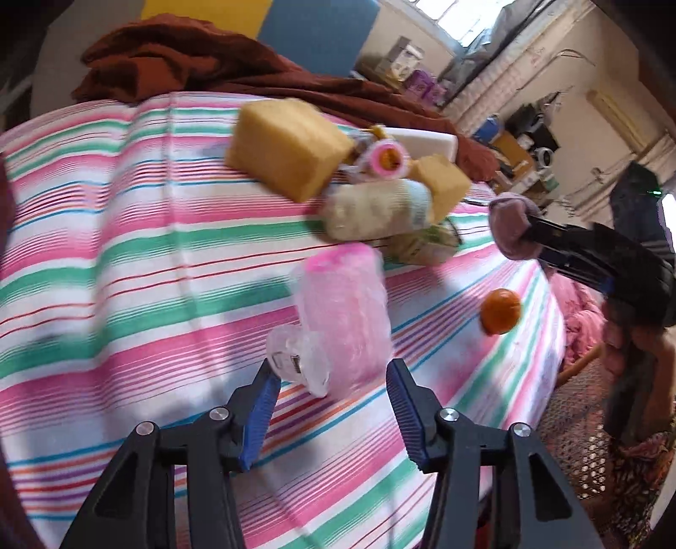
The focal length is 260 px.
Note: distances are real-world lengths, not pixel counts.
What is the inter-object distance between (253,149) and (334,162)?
0.063 m

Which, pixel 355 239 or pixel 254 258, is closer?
pixel 254 258

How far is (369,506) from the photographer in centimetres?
11.1

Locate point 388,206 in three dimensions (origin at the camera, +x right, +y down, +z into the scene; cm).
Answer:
(3.7, -6.0, 16.9)

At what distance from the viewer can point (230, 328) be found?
12.8cm

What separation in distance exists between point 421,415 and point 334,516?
0.286 feet

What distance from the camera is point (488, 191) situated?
0.605 metres

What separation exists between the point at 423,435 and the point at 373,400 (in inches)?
3.20

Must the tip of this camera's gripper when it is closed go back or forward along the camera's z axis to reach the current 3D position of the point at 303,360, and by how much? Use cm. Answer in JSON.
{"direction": "back", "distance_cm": 3.1}

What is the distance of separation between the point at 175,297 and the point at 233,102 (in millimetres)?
261

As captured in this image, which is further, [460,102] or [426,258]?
[460,102]

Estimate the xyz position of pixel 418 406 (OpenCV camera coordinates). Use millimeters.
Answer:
(29, 39, 80)

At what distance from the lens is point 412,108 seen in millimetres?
358

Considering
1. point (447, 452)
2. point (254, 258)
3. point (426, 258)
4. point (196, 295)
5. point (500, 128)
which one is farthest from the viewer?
point (500, 128)

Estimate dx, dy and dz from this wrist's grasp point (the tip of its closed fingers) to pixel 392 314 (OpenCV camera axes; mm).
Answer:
(44, -19, 58)

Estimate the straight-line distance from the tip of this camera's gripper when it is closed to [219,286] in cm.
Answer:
7.5

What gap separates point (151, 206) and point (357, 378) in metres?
0.161

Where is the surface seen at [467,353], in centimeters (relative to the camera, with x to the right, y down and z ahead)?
(12.4, 5.5, 21.3)

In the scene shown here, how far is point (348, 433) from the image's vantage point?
0.426ft

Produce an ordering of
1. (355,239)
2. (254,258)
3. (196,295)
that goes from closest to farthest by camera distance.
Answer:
(196,295) < (254,258) < (355,239)

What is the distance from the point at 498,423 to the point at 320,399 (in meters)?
0.191

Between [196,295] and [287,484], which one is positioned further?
[196,295]

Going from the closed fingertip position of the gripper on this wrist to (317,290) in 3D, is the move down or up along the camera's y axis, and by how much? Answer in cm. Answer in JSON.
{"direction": "up", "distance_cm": 3.6}

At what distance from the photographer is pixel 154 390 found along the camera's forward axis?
94mm

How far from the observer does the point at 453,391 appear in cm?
18.3

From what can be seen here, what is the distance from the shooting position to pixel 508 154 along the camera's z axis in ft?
4.884

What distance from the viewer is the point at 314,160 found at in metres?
0.163
